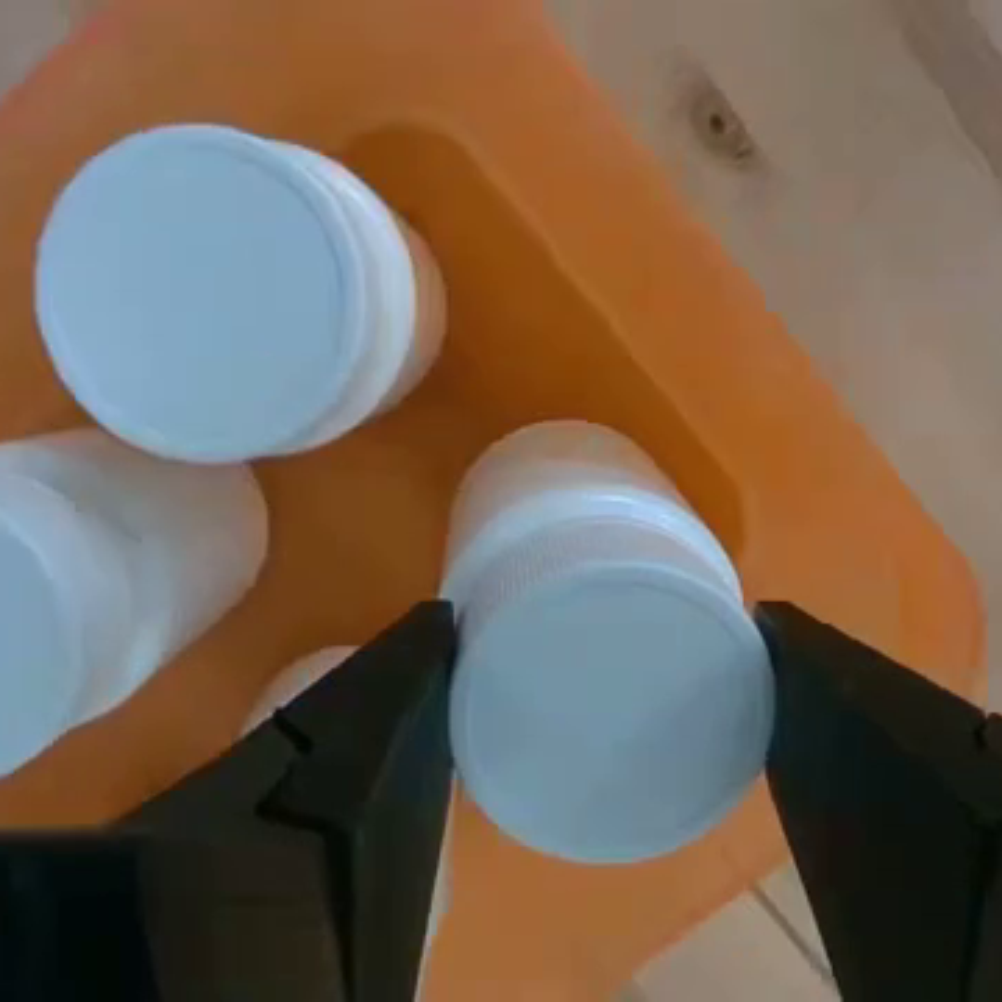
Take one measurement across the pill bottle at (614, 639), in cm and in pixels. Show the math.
Actual span: about 3.1 cm
Edges: (461, 650), (758, 630)
Span in the image = sqrt((758 - 461)^2 + (650 - 630)^2) = 298 px
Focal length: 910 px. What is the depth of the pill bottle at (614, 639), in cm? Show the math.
Depth = focal length * actual span / span in the image = 910 * 3.1 / 298 = 9.5 cm
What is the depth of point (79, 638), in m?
0.101
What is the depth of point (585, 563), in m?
0.095
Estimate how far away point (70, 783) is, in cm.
18.0
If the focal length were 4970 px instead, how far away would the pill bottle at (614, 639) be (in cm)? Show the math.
Depth = focal length * actual span / span in the image = 4970 * 3.1 / 298 = 51.7 cm
